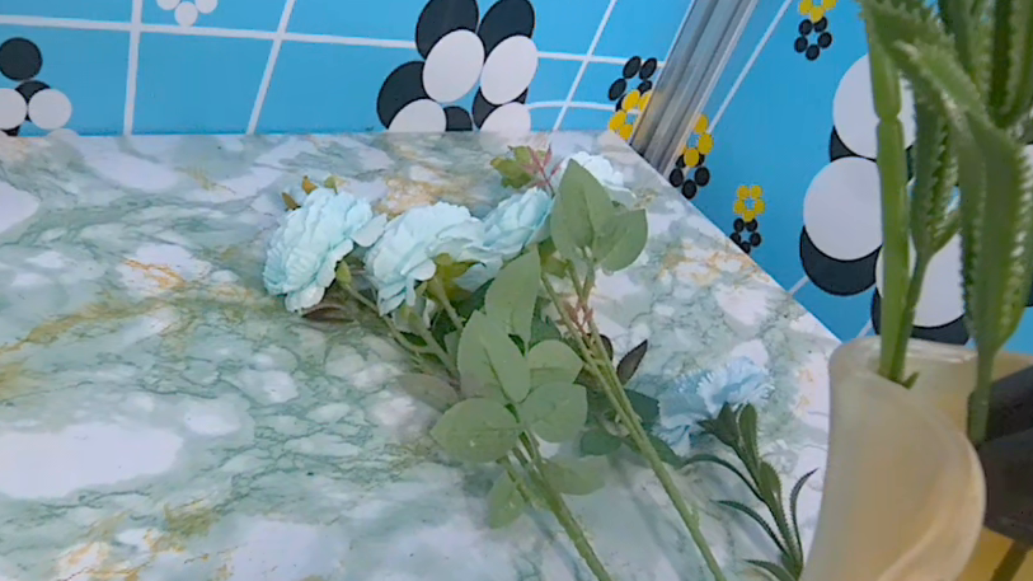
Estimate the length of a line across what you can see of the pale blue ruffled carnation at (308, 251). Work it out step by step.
Actual span ≈ 7.0 cm
Edge pixels: (271, 292), (358, 198)
Apparent span = sqrt((358 - 271)^2 + (292 - 198)^2) = 128 px
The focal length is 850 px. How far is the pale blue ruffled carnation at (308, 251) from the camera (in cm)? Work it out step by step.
Depth = focal length * actual span / apparent span = 850 * 7.0 / 128 = 46.5 cm
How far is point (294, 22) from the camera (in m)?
0.578
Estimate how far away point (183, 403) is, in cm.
41.7
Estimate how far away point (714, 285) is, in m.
0.664
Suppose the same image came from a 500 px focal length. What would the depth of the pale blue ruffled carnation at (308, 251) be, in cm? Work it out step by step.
Depth = focal length * actual span / apparent span = 500 * 7.0 / 128 = 27.3 cm
